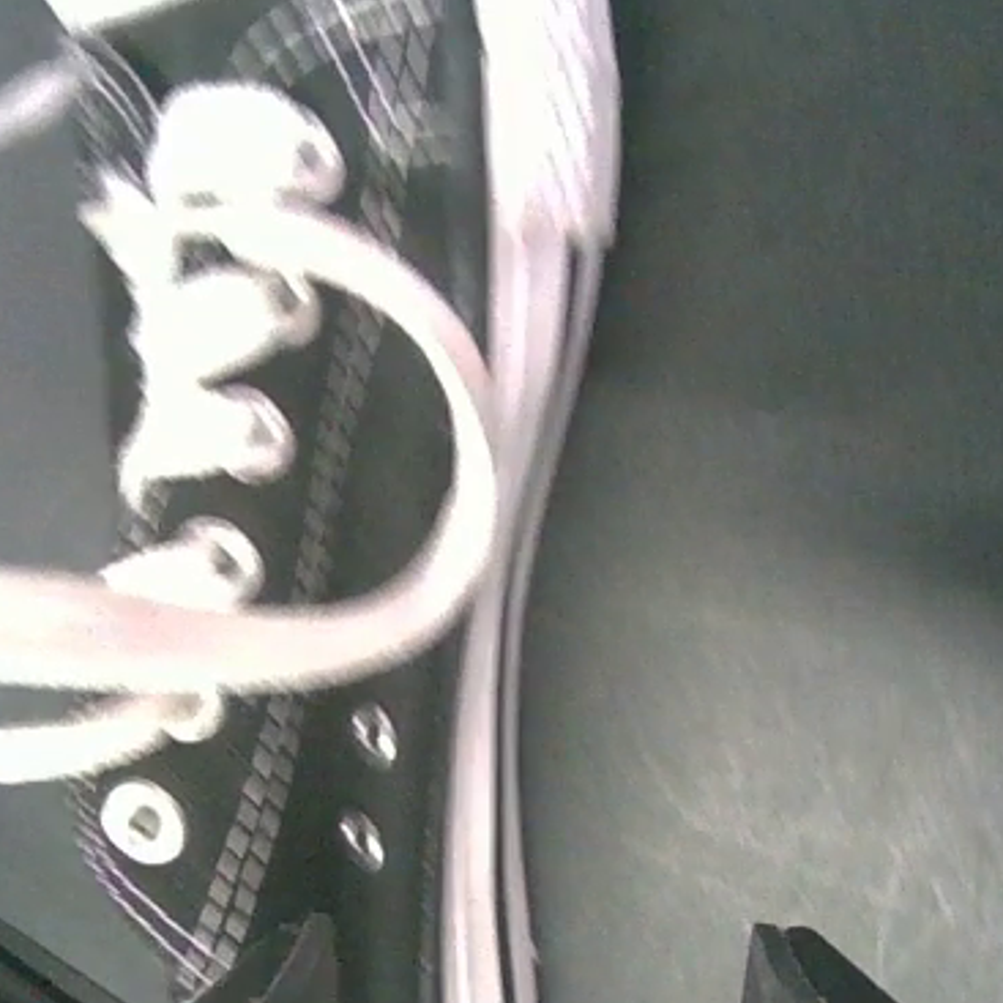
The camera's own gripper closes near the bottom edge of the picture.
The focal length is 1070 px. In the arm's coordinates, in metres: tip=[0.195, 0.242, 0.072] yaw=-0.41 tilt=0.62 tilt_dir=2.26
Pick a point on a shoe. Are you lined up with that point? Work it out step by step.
Shoe: at (348, 157)
Spot straight below the gripper: (796, 768)
Offset right in the picture ≈ -0.041 m
Offset up in the picture ≈ 0.079 m
Picture right, in the arm's axes = (cos(yaw), sin(yaw)) = (cos(-0.41), sin(-0.41)) = (0.917, -0.399)
Picture up, in the arm's axes = (-sin(yaw), cos(yaw)) = (0.399, 0.917)
Move = offset right × picture right + offset up × picture up = -0.041 × (0.917, -0.399) + 0.079 × (0.399, 0.917) = (-0.006, 0.089) m
New position = tip + move = (0.195, 0.242) + (-0.006, 0.089) = (0.189, 0.331) m
Length of the move = √((-0.006)² + 0.089²) = 0.089 m
Lined up (within 0.02 m)? 0.089 ≥ 0.02, so no
